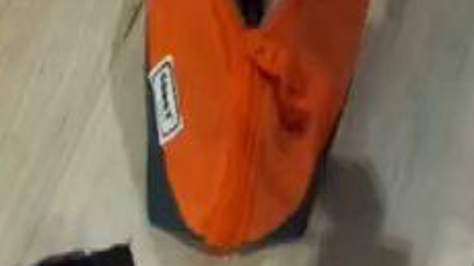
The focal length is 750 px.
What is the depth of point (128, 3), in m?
0.408
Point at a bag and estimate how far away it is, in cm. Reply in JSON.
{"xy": [250, 81], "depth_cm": 28.8}
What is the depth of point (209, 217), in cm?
32.2
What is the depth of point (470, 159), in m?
0.378
